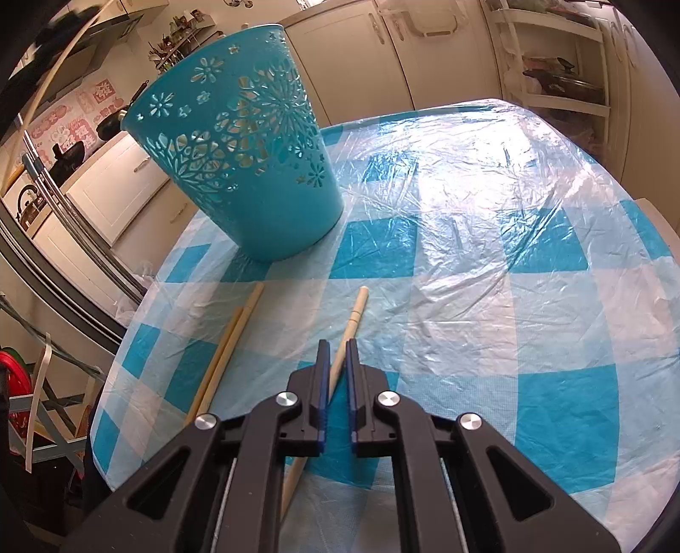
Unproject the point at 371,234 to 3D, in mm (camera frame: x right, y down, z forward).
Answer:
(22, -35, 181)

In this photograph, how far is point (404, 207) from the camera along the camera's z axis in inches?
7.33

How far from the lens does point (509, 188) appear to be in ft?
0.516

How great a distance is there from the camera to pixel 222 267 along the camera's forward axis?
0.230 metres

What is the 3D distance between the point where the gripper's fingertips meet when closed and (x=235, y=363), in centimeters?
7.4

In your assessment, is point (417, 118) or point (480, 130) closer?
point (480, 130)

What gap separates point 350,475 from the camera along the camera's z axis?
3.58 inches

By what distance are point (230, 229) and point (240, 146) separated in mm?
71

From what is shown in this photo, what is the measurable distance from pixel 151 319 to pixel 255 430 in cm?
24.5

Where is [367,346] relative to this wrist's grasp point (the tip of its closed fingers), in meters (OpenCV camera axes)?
(0.013, -0.005, 0.001)

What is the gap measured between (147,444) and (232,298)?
0.472ft

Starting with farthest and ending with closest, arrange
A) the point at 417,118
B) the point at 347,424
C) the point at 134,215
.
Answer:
1. the point at 134,215
2. the point at 417,118
3. the point at 347,424

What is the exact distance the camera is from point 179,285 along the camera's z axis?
0.801 feet

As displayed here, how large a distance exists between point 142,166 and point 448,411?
134.0 cm

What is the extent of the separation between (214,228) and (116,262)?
43.1cm

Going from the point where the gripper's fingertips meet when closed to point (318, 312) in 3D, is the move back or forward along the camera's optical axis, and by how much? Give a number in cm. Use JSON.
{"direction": "forward", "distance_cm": 2.7}

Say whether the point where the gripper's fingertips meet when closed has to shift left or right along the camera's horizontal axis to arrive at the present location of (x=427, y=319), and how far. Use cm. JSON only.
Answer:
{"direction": "right", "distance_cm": 4.3}

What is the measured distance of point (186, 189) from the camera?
0.484 feet

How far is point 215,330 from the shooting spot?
0.594 ft

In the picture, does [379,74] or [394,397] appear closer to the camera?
[394,397]

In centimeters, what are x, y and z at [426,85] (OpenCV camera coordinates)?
(32.3, -74.8, 73.1)

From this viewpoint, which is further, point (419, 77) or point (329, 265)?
point (419, 77)

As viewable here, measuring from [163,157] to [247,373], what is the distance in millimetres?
145

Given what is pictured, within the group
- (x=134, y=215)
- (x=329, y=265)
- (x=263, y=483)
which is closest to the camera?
(x=263, y=483)

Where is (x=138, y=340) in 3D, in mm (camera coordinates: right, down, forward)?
(-218, 60, 216)

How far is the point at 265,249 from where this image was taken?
0.192m

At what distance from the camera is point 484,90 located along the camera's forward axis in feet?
2.165
